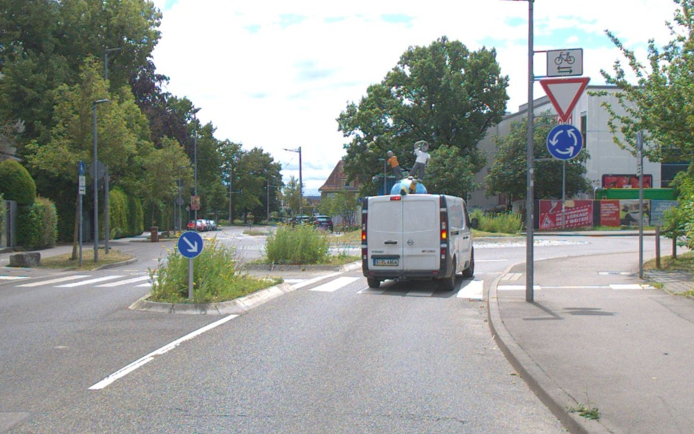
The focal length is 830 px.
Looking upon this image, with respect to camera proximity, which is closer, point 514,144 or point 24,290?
point 24,290

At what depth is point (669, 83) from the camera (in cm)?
2036

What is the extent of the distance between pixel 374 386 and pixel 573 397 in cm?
177

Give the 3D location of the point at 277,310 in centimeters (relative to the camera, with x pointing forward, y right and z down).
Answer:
(1317, -111, 143)

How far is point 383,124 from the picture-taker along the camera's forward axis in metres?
76.8

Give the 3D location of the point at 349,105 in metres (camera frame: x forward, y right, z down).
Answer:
(76.28, 0.22, -9.74)

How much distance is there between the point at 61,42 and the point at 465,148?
36945 millimetres

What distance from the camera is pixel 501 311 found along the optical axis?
12977 mm

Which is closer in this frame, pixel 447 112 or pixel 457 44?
pixel 447 112

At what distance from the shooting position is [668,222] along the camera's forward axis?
76.6 ft

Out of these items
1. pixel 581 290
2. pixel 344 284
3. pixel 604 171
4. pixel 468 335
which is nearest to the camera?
pixel 468 335

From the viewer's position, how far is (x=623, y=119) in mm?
21263

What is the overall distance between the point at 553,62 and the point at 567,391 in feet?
27.9

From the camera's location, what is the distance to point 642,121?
21.2 metres

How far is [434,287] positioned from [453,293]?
1.22 metres

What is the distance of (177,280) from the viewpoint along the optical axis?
534 inches

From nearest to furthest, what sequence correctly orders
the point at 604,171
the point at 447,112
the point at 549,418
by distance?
the point at 549,418
the point at 604,171
the point at 447,112

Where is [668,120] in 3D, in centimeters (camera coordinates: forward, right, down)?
(2040, 773, -222)

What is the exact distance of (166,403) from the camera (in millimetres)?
6635

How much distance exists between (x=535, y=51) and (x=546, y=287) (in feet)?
16.9

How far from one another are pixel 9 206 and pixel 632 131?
1046 inches

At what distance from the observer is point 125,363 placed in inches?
325

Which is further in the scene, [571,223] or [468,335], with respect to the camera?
[571,223]
